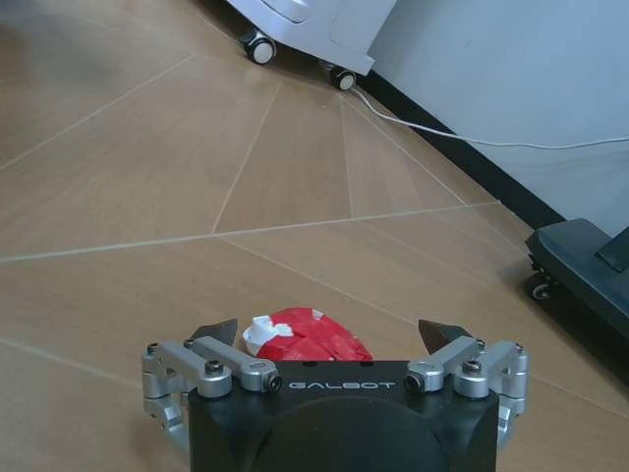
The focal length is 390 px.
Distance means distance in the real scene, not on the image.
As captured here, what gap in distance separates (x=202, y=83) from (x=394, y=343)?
1.445ft

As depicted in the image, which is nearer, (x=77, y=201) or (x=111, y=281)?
(x=111, y=281)

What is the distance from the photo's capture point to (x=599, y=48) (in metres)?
0.782

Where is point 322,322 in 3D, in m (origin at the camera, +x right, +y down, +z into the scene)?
(0.008, 0.052, 0.241)

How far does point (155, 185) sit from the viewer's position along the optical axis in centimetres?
31.9

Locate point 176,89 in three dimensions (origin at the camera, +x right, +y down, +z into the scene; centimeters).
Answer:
(-16.8, -18.8, 48.2)

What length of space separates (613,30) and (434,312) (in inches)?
30.61

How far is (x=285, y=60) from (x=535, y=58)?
56.7 cm

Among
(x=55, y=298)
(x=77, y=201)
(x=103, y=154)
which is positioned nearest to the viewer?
(x=55, y=298)

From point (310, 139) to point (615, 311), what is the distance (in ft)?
1.497

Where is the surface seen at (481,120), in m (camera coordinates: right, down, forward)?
(0.422, -0.292, 0.942)

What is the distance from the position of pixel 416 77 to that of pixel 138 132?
877 millimetres

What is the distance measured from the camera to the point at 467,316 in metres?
0.429

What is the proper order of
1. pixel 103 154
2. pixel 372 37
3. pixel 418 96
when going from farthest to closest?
pixel 418 96 > pixel 372 37 > pixel 103 154

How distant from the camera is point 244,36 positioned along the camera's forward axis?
74.0cm

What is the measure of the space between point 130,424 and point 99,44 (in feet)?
1.539

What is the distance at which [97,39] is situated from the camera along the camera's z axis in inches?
18.72

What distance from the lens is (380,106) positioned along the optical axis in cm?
107.7

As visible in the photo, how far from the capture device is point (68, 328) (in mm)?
196

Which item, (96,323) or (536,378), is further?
(536,378)

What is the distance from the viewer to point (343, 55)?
864 millimetres

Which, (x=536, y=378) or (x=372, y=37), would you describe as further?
(x=372, y=37)

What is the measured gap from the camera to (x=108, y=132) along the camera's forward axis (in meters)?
0.343
